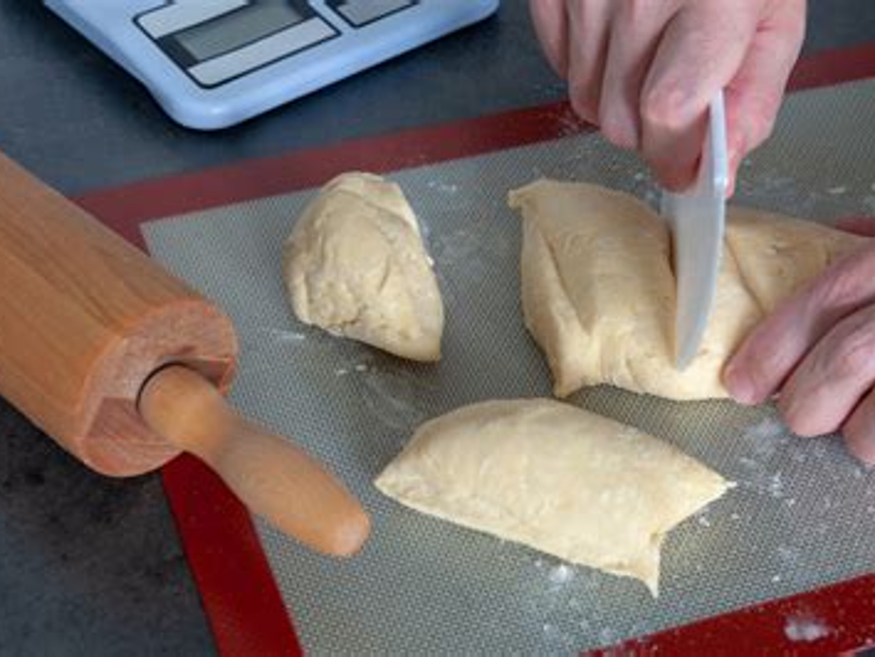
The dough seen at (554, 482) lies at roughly 83.1 cm from the camera.
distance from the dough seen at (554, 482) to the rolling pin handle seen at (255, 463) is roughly 12.8 cm
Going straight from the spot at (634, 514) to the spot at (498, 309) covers 15.0 cm.
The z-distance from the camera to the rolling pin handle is 76.6 cm.
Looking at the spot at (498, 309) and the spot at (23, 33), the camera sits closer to the spot at (498, 309).
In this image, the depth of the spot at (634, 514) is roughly 82.8 cm.
